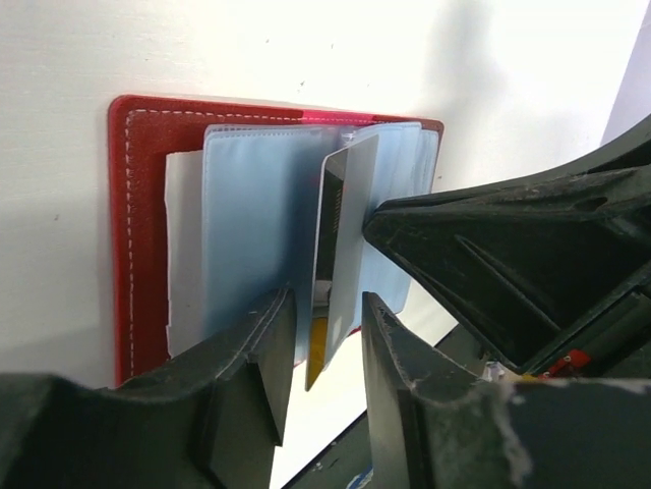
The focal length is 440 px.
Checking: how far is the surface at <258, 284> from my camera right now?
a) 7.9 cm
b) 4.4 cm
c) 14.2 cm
c)
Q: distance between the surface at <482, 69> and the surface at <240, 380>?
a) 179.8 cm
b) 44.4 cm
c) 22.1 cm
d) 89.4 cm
c)
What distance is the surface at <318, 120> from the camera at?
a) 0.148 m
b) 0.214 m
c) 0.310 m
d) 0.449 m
a)
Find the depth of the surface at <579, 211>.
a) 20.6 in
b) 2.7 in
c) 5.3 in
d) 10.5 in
c)
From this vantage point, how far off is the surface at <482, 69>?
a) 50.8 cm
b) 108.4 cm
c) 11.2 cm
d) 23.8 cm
d)
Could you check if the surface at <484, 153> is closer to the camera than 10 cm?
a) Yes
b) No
b)
